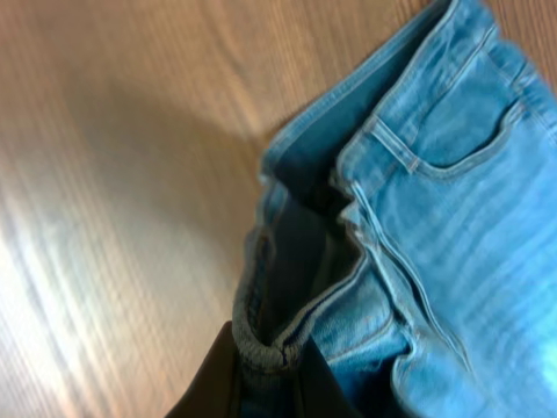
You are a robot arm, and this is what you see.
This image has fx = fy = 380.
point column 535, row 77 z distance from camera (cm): 30.1
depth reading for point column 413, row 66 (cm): 27.8
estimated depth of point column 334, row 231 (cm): 28.2
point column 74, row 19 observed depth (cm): 23.6
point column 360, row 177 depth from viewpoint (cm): 28.3
